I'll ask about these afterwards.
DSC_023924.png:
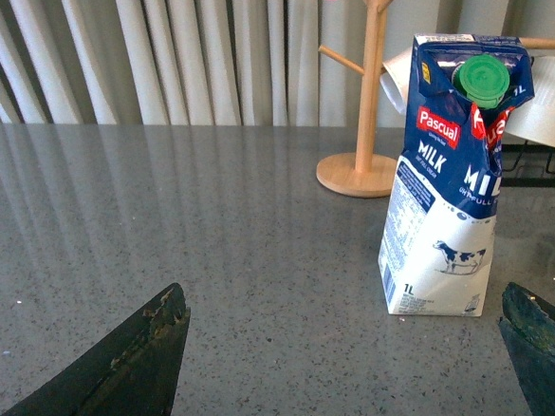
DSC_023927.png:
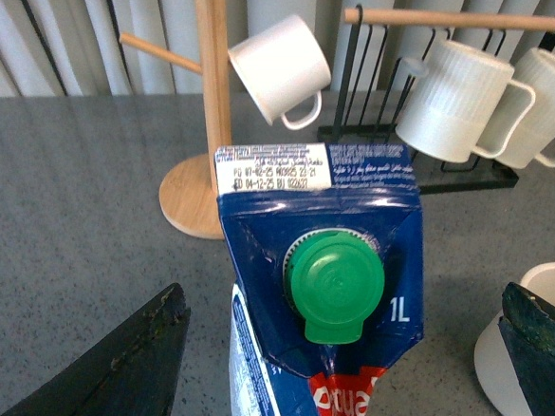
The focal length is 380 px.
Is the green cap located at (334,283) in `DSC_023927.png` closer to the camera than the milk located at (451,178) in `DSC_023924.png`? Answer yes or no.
yes

